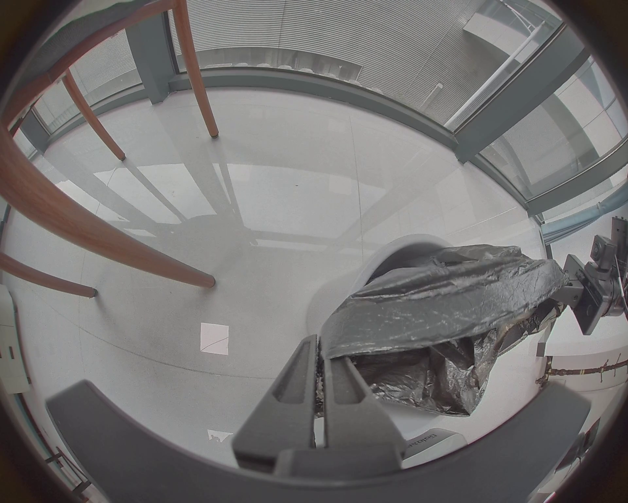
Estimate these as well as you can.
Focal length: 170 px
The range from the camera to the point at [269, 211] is 38.7 centimetres.
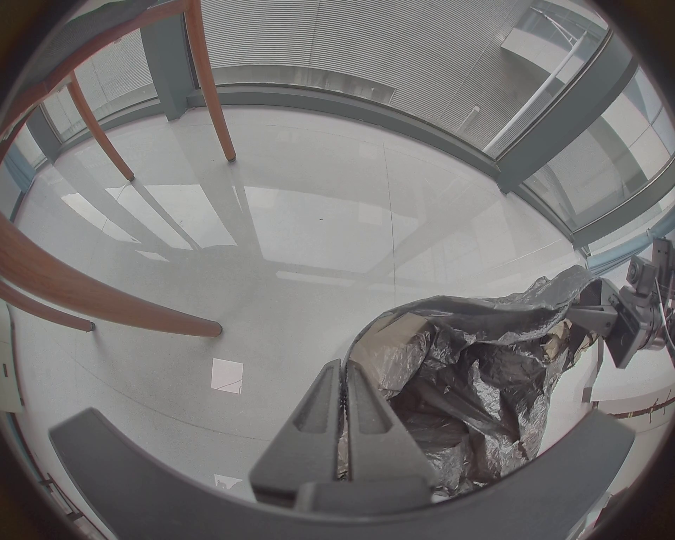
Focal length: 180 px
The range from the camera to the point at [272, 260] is 34.8 centimetres.
